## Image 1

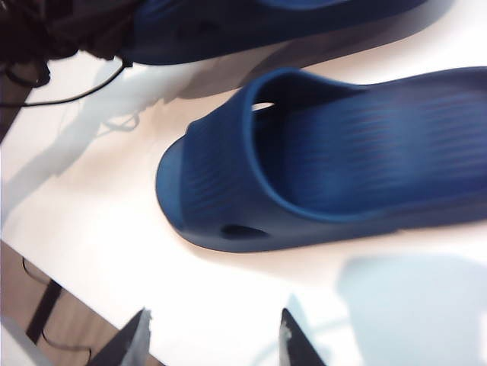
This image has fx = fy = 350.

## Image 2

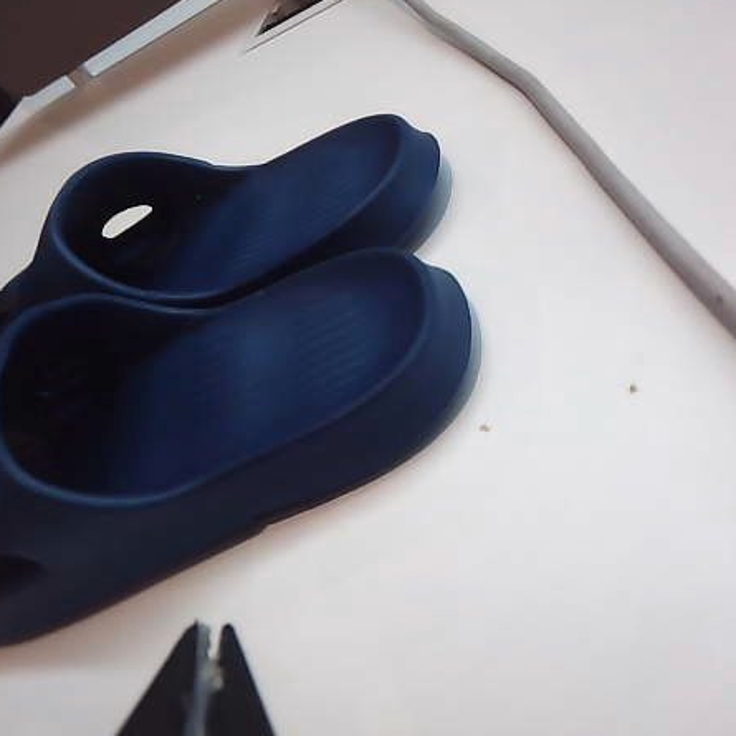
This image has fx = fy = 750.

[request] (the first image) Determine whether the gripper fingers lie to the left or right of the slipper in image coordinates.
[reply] left
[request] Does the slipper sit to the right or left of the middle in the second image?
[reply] left
